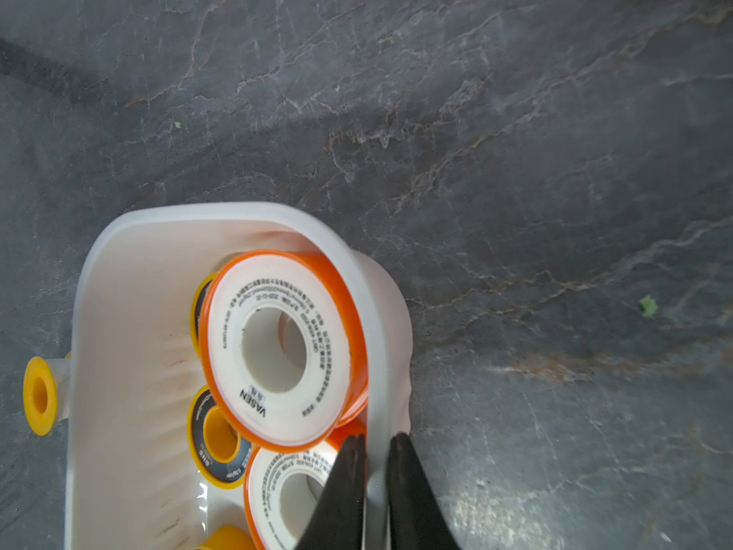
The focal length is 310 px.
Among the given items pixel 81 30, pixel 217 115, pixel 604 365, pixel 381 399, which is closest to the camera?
pixel 381 399

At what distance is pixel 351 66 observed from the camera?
0.537 feet

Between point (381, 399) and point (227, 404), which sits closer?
point (381, 399)

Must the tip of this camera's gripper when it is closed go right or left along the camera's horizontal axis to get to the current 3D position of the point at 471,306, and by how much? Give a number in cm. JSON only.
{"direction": "right", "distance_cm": 4.4}

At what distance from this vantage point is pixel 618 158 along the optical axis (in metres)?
0.115

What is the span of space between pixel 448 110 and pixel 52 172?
0.366m

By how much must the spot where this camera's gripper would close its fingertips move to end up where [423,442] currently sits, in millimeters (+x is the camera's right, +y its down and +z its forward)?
(24, 24, 52)

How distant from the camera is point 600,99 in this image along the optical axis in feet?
0.385

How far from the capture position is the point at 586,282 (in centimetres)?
11.9

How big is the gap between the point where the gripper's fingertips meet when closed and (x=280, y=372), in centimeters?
4.9

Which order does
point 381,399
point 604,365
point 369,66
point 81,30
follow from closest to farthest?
point 381,399
point 604,365
point 369,66
point 81,30

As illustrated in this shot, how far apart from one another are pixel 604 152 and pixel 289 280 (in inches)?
5.07

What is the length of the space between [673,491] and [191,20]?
1.145ft

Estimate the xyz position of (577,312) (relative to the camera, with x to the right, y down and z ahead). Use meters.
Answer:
(0.084, 0.014, 0.121)

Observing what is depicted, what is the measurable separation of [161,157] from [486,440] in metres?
0.268

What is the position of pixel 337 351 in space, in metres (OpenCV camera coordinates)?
(-0.010, 0.024, 0.105)

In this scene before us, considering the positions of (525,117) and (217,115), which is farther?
(217,115)

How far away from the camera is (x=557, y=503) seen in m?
0.123

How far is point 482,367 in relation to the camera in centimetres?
13.6

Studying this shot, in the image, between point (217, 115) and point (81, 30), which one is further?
point (81, 30)

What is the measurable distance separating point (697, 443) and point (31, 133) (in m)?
0.530

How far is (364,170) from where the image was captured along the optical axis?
0.527 ft

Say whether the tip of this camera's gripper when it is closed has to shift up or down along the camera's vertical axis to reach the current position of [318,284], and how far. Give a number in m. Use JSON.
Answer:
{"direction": "up", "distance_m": 0.047}

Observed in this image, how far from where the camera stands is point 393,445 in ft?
0.284

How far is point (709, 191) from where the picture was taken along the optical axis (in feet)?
0.341

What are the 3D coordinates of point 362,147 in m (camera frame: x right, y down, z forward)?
(-0.002, -0.062, 0.161)
